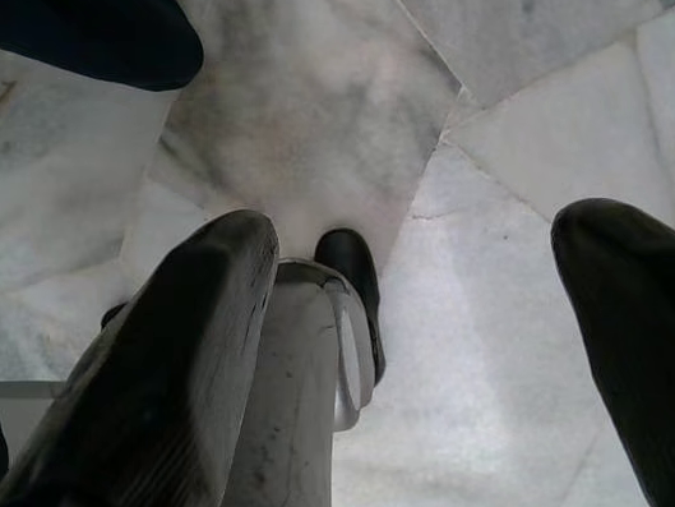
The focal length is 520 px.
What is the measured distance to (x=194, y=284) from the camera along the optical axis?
7.0 cm

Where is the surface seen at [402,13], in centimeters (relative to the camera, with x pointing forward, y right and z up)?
(57.8, 7.5, 27.3)

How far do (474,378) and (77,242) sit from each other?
508 millimetres

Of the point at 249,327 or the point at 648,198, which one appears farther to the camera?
the point at 648,198

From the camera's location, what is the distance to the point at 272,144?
1.998ft

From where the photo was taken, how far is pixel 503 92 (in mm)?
579

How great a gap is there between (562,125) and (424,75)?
168 millimetres

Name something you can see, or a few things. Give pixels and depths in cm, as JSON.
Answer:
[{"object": "marble floor", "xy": [333, 91], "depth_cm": 59.5}]

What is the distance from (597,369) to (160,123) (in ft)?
2.020

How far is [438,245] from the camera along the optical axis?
604 mm

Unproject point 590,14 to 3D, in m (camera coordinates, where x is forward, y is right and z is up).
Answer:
(0.561, 0.285, 0.269)

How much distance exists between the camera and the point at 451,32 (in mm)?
576

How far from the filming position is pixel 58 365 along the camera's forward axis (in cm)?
66.6

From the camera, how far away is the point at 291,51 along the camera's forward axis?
0.595 metres

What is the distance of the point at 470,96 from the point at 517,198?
5.10 inches

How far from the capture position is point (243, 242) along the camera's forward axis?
82mm

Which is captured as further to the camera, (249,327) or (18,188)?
(18,188)
